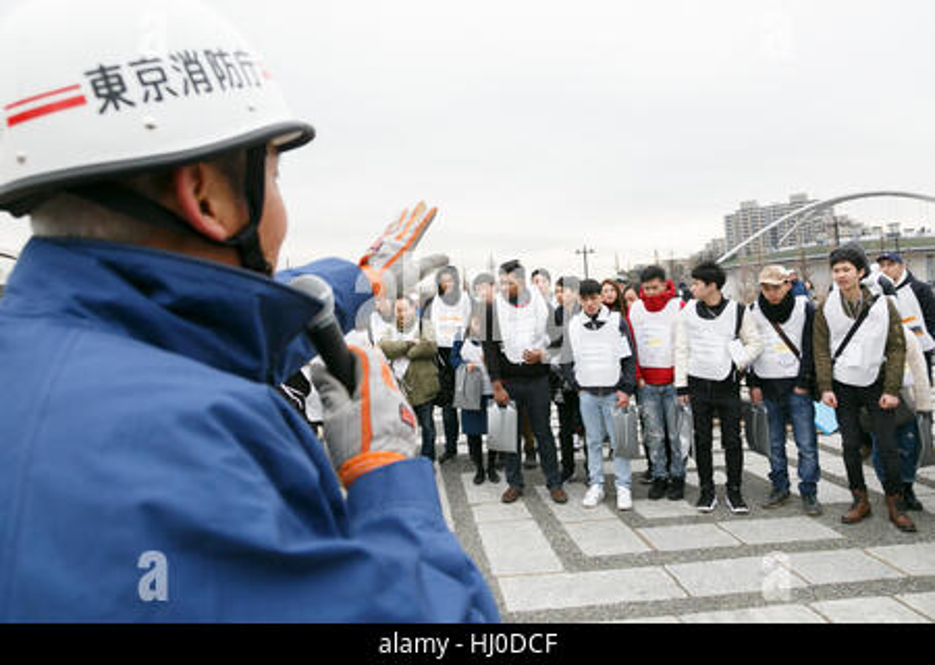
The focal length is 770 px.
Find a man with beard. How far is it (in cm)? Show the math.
Position in the image: (863, 377)
Edges: (846, 246), (896, 526)
Size in pixels = √((896 − 846)² + (526 − 246)²) = 284 px
Physical size ≈ 178.3 cm
Depth = focal length × physical size ÷ size in pixels = 770 × 178.3 ÷ 284 = 483.4 cm
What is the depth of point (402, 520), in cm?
175.9
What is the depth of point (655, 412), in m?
5.584
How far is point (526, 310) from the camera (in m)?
5.706
